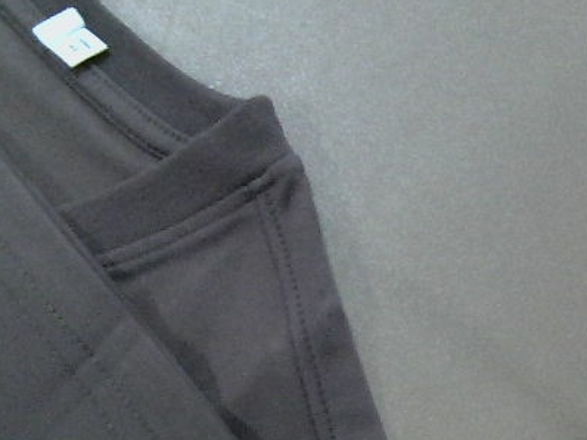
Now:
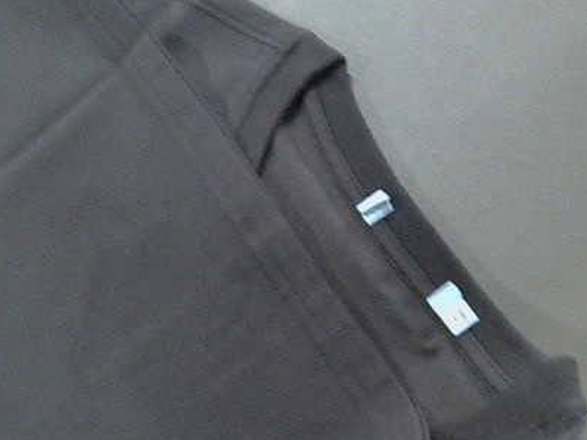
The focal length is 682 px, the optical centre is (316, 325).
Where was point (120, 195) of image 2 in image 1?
out of view
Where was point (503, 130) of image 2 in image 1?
[471, 229]
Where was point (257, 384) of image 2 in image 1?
out of view
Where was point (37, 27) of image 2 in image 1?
out of view
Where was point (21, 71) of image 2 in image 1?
out of view
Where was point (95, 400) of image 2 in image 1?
out of view
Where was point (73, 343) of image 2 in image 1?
out of view
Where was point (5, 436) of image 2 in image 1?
out of view
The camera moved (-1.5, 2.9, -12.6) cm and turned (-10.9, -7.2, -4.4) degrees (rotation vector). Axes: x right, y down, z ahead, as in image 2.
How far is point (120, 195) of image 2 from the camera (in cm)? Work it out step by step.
Same point in image 1: out of view, so can't triangulate
Depth ≈ 31.5 cm
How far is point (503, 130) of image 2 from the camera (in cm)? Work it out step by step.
Same point in image 1: (471, 229)
Lens distortion: small
Corrected for the turn = (471, 229) rotated by (10.9, 7.2, 4.4) degrees = (587, 102)
Disparity in x = 587 − 503 = 84 px
Pixels from centre = 587 − 316 = 271 px
Depth = (focal length × move right − pixels from centre × move ahead) / disparity = (682 × (-1.5) − 271 × (-12.6)) / 84 = (-1023 − (-3414.6)) / 84 = 2391.6 / 84 = 28.5 cm
